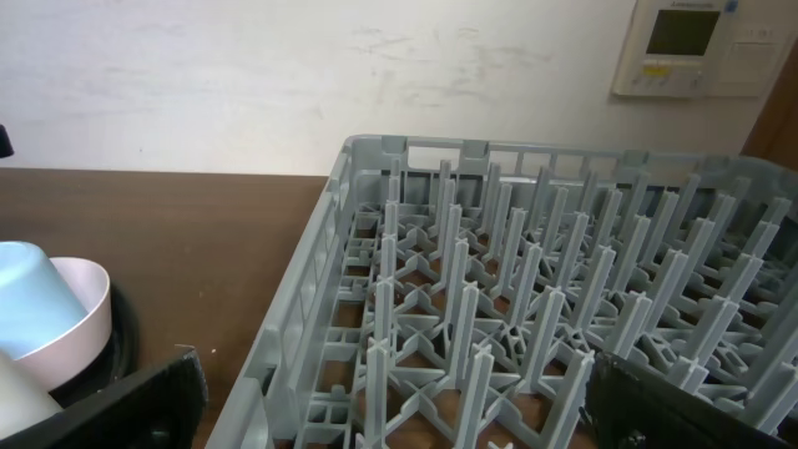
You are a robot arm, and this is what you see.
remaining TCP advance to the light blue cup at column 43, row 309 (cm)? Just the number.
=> 14.1
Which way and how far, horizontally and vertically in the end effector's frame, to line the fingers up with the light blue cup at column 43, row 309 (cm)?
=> 23.1 left / 8.9 down
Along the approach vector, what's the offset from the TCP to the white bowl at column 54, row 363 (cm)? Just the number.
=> 12.6
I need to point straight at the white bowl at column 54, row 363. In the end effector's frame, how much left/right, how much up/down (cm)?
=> 22.3 left / 12.1 down
